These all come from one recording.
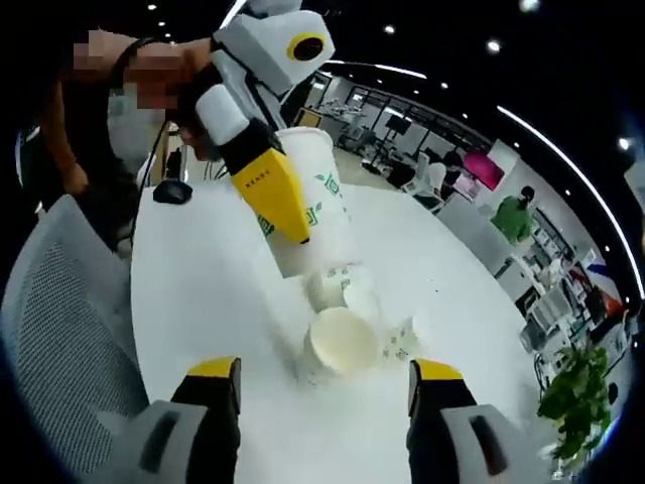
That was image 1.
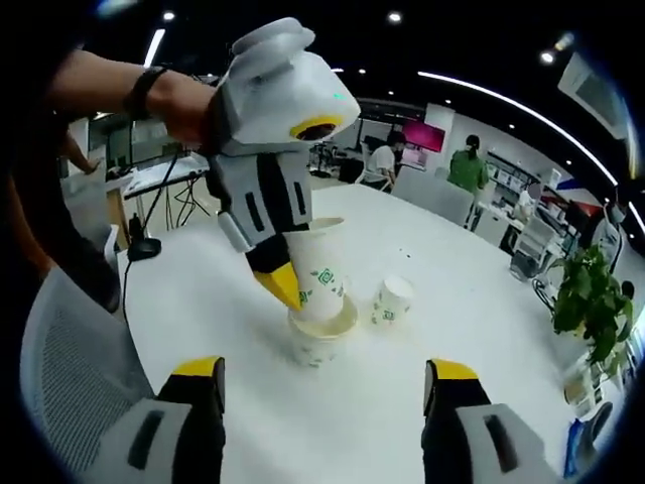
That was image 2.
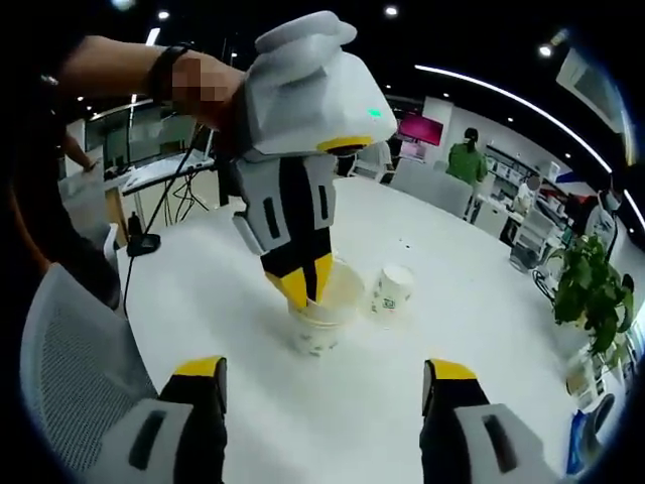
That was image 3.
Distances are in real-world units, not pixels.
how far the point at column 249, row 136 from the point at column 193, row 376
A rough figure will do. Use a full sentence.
A string stretched from the point at column 249, row 136 to the point at column 193, row 376 would measure 12 cm.
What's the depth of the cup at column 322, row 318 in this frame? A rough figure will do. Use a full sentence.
The range from the camera to the cup at column 322, row 318 is 20 cm.
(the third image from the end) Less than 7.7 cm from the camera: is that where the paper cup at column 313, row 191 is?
Nope.
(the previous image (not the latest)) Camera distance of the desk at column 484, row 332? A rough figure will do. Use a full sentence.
Measured from the camera, the desk at column 484, row 332 is 33 cm away.
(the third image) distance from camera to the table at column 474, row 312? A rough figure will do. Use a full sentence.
The distance from the camera to the table at column 474, row 312 is 36 cm.
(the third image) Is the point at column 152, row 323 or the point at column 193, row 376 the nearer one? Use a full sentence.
Of the point at column 193, row 376 and the point at column 152, row 323, the one nearer the lens is the point at column 193, row 376.
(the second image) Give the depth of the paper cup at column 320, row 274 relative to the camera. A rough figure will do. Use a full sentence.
The paper cup at column 320, row 274 is at a depth of 17 cm.
